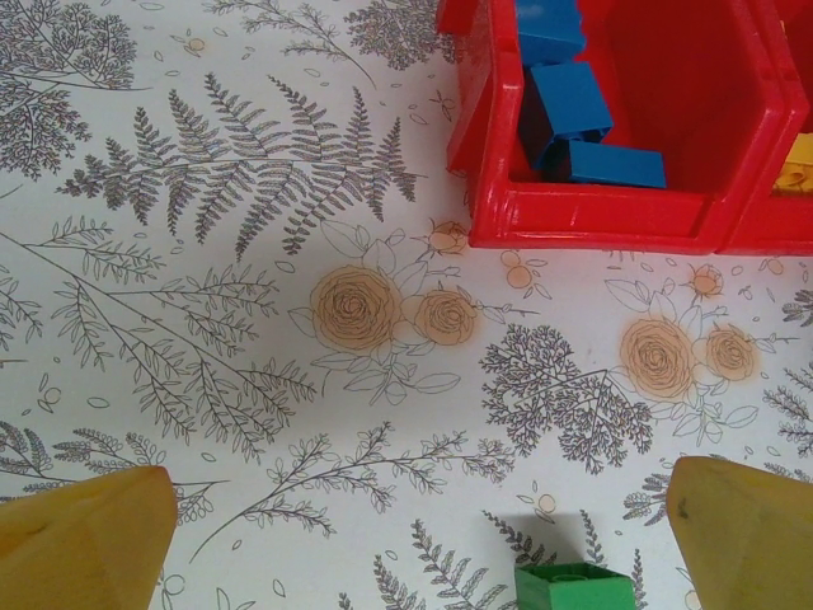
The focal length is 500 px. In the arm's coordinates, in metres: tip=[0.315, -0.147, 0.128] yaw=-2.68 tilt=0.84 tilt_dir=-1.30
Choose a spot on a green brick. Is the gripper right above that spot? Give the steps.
Green brick: pixel (574, 589)
Spot straight below the gripper: (360, 492)
Offset right in the image: about 0.072 m
Offset up in the image: about -0.032 m
Image right, in the arm's axes = (cos(yaw), sin(yaw)) = (cos(-2.68), sin(-2.68)) = (-0.895, -0.445)
Image up, in the arm's axes = (-sin(yaw), cos(yaw)) = (0.445, -0.895)
Move = offset right * image right + offset up * image up = 0.072 * (-0.895, -0.445) + (-0.032) * (0.445, -0.895) = (-0.079, -0.003) m
Target = tip + move = (0.315, -0.147) + (-0.079, -0.003) = (0.236, -0.150) m
Length of the move = sqrt((-0.079)^2 + (-0.003)^2) = 0.079 m
Lined up (within 0.02 m)? 0.079 >= 0.02, so no
